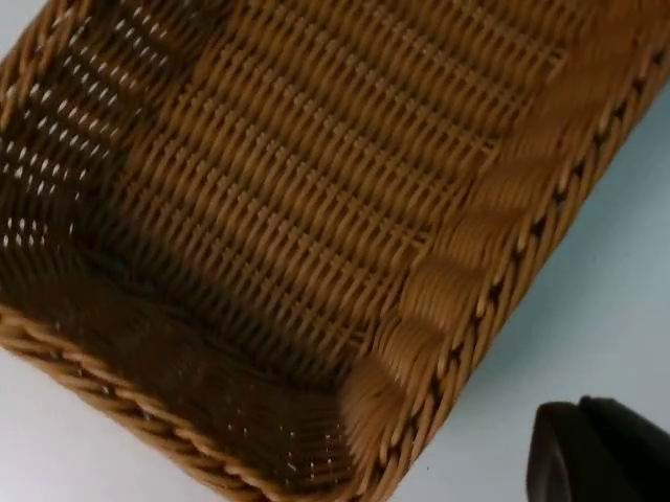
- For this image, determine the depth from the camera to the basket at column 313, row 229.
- Around 285 mm.
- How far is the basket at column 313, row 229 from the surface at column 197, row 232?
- I'd say 52 mm.
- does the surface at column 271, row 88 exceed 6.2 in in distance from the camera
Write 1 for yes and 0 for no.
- 1
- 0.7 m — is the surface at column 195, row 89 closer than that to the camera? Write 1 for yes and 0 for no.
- 1
